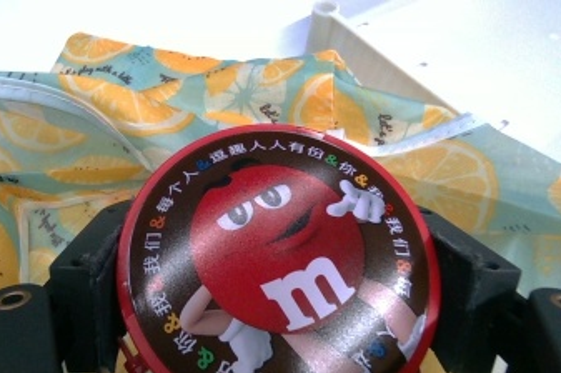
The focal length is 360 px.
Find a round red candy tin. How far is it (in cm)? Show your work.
Pixel: (278, 278)
Edge pixels: (119, 261), (435, 261)
Span in the image = 435 - 119 = 316 px
Real span ~ 6.6 cm
Distance from the camera = focal length * real span / span in the image = 360 * 6.6 / 316 = 7.5 cm
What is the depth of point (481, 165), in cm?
14.0
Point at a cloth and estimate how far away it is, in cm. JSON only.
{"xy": [17, 149], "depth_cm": 17.5}
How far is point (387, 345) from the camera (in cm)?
6.9
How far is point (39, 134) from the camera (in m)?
0.181
